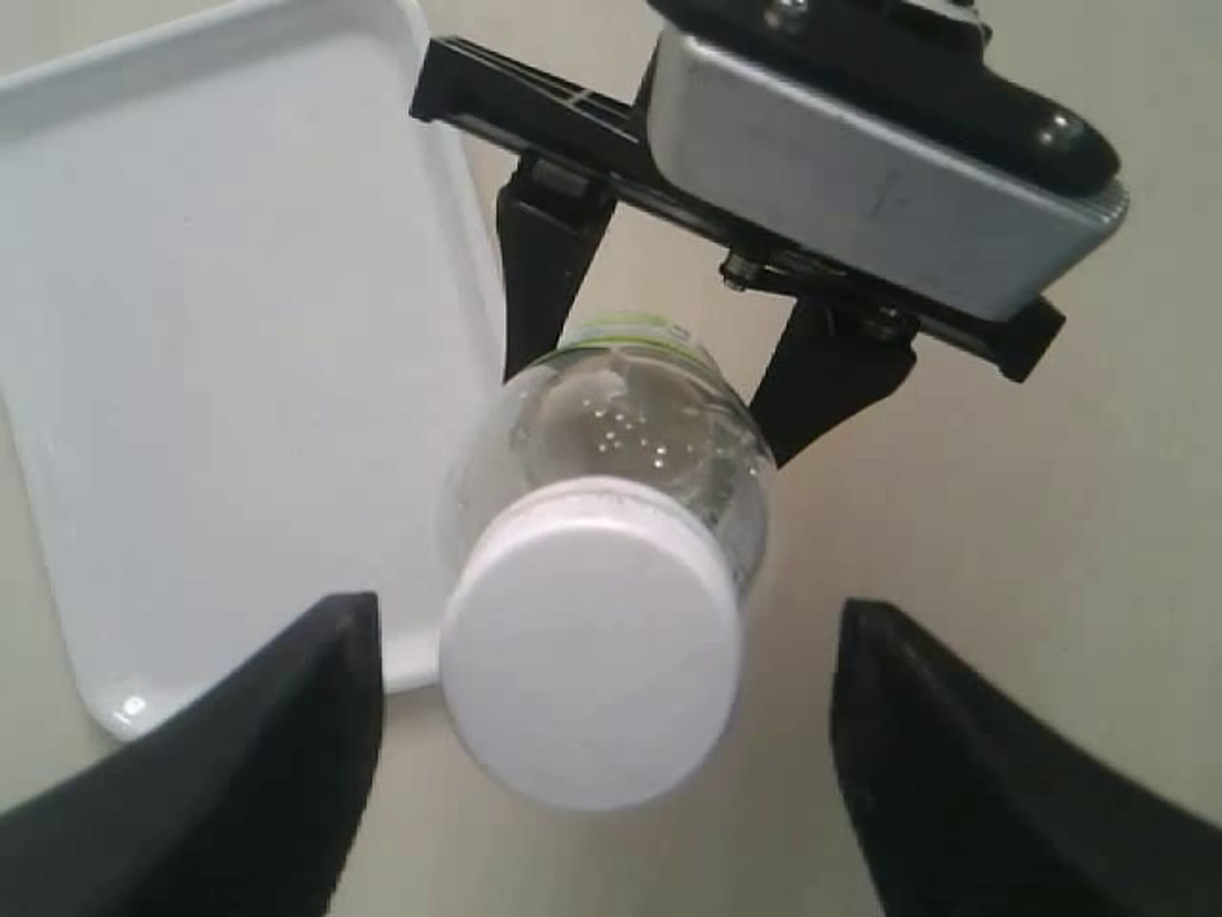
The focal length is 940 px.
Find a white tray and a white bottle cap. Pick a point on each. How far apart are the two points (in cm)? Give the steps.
White tray: pixel (252, 333), depth ≈ 36.5 cm
White bottle cap: pixel (592, 631), depth ≈ 11.7 cm
Difference in the image plane ≈ 14.8 cm
Depth difference = 36.5 - 11.7 = 24.8 cm
Total distance = sqrt(difference in the image plane^2 + depth difference^2) = sqrt(14.8^2 + 24.8^2) = 28.9 cm
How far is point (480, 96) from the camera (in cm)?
22.2
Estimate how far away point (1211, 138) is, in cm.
32.8
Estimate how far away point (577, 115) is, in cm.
21.7
